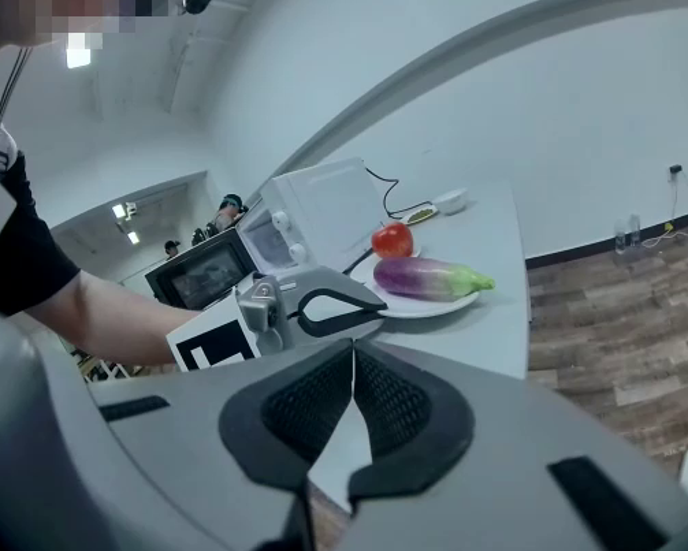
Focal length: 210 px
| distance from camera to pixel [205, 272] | 659 millimetres. |
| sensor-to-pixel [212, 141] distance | 2172 millimetres. |
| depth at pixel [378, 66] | 834 millimetres. |
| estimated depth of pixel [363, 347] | 108 millimetres. |
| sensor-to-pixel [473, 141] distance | 906 millimetres. |
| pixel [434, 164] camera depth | 1121 millimetres. |
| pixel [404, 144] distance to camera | 1149 millimetres. |
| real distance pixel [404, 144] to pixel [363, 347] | 1424 millimetres. |
